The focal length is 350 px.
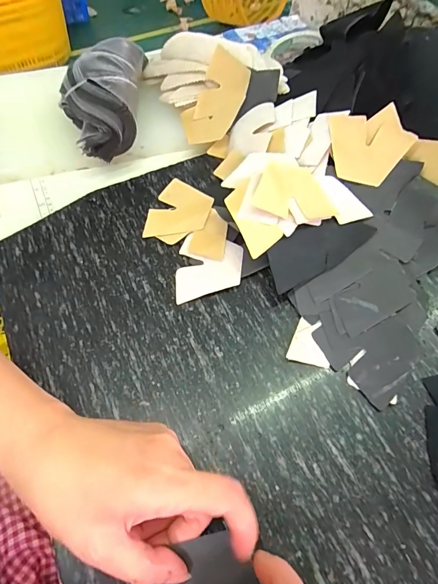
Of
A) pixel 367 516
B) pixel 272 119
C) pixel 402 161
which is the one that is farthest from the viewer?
pixel 272 119

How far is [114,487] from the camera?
0.172m

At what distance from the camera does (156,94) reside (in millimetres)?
450

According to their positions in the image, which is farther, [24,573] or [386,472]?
[24,573]

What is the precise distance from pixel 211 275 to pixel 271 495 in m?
0.174

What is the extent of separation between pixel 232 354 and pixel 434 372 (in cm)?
15.6

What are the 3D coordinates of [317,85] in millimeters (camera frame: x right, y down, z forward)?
(104, -219, 372)

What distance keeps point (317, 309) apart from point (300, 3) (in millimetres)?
562

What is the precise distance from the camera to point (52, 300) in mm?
307

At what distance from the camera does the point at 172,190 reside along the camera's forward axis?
37.0cm

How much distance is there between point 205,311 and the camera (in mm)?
299

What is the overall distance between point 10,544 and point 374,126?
496 mm

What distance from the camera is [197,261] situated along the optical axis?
0.322 m

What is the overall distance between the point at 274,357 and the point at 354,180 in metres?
0.195

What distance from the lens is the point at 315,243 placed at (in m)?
0.307

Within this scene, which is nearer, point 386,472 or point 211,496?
point 211,496

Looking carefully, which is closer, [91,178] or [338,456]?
[338,456]

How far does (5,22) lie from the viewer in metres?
1.598

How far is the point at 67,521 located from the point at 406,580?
19.7 centimetres

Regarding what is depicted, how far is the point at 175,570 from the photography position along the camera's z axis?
7.58 inches

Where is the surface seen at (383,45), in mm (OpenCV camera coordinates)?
(163, -244, 347)

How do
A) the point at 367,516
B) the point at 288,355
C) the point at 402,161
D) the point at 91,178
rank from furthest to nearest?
the point at 91,178, the point at 402,161, the point at 288,355, the point at 367,516

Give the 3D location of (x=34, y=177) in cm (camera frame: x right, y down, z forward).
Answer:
(-21.2, -13.3, 40.4)
